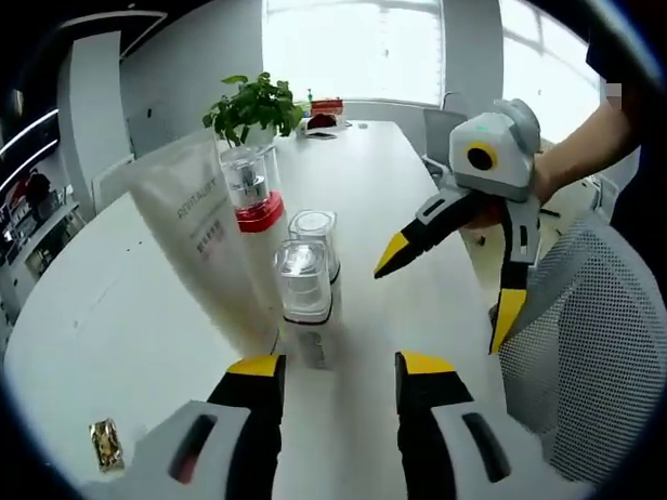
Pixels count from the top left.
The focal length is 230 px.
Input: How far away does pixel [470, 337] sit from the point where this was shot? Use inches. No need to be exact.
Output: approx. 8 in
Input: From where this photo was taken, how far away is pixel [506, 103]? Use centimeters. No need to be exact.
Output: approx. 12 cm
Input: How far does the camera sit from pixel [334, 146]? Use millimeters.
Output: approx. 803 mm
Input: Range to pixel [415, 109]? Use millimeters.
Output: approx. 1797 mm
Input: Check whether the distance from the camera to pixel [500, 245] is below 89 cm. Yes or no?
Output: no
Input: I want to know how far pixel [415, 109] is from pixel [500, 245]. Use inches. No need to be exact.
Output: approx. 58 in
